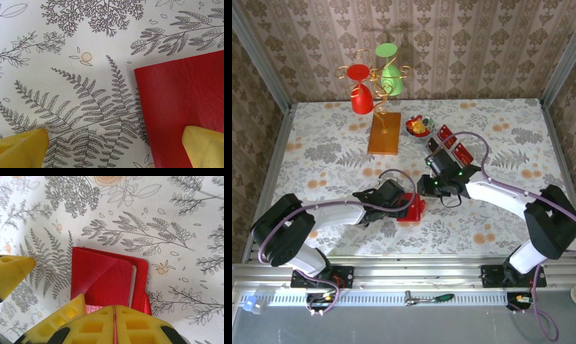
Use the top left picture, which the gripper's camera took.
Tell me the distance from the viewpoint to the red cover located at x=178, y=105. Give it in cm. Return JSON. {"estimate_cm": 9.4}
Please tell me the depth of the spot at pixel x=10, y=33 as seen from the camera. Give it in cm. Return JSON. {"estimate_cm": 10.5}
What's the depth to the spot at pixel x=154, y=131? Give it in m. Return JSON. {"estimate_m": 0.094}
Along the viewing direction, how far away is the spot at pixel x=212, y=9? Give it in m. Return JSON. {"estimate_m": 0.115}
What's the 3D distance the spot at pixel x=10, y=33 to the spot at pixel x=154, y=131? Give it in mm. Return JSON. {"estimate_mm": 131}
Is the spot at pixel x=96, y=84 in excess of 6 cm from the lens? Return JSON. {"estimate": true}
